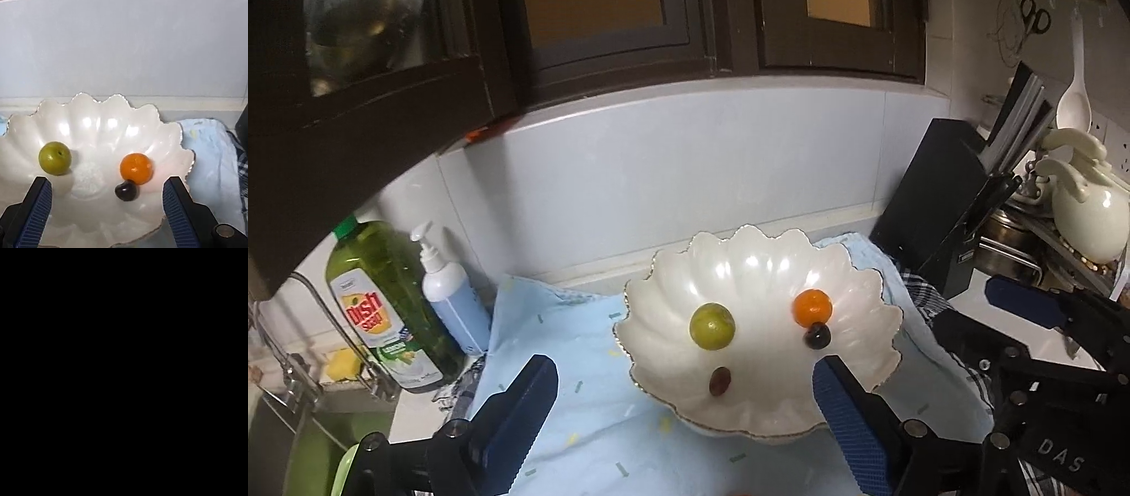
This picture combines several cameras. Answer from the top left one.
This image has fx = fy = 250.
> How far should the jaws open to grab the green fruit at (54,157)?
about 0.048 metres
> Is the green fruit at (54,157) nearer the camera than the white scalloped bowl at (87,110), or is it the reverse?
the green fruit
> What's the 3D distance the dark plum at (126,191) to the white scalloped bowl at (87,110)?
about 0.167 metres
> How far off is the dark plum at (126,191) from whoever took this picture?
about 0.308 metres
